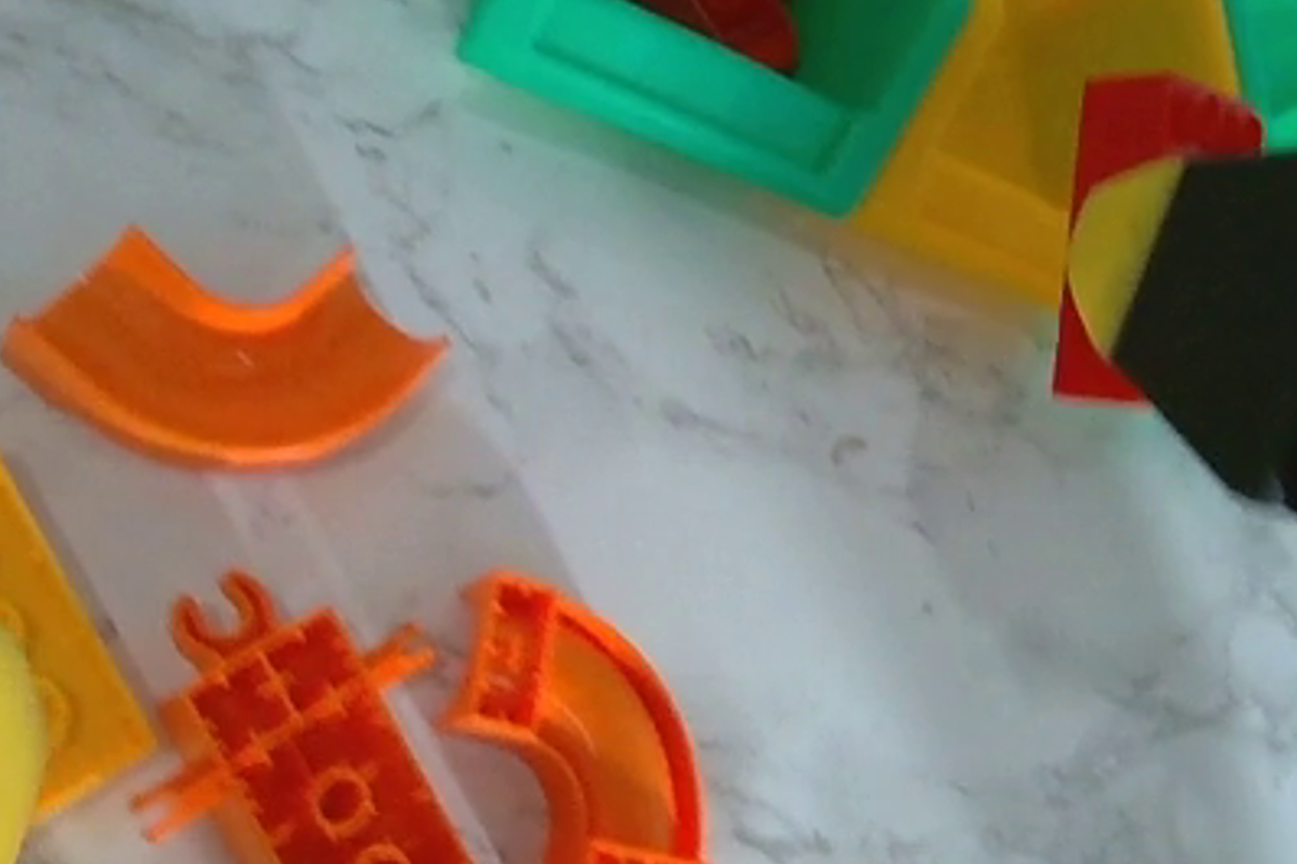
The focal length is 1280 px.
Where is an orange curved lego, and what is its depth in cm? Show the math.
Location: (233, 353)
Edges: (7, 331), (428, 377)
Size in the image = sqrt((428 - 7)^2 + (377 - 331)^2) = 424 px
Real size: about 8.3 cm
Distance from the camera = focal length * real size / size in the image = 1280 * 8.3 / 424 = 25.1 cm
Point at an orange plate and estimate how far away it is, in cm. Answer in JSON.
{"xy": [356, 855], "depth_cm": 23.0}
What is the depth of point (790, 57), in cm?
37.5
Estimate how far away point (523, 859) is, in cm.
26.7
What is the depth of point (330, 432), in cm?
26.1
